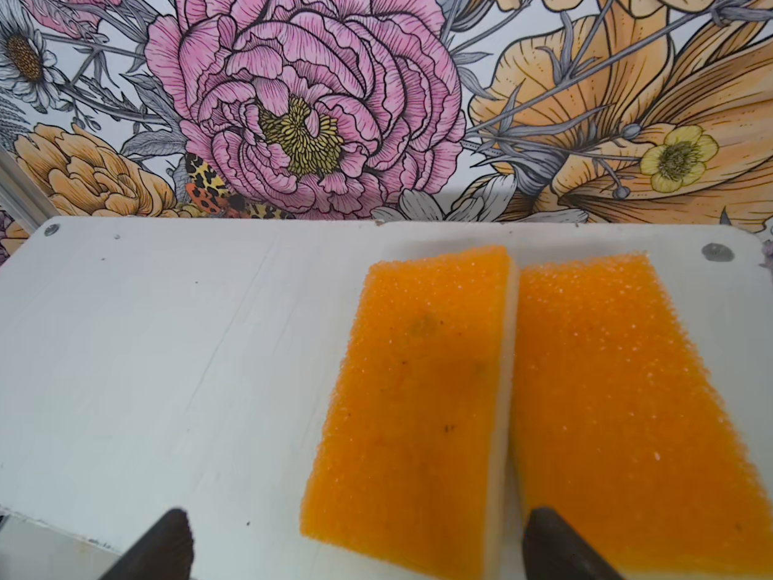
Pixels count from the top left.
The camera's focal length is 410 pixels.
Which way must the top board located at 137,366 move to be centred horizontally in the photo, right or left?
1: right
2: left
1
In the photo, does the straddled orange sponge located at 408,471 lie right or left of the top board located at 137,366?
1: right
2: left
1
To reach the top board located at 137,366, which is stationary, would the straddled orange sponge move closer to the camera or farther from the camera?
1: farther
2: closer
1
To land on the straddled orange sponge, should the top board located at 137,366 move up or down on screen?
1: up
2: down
2
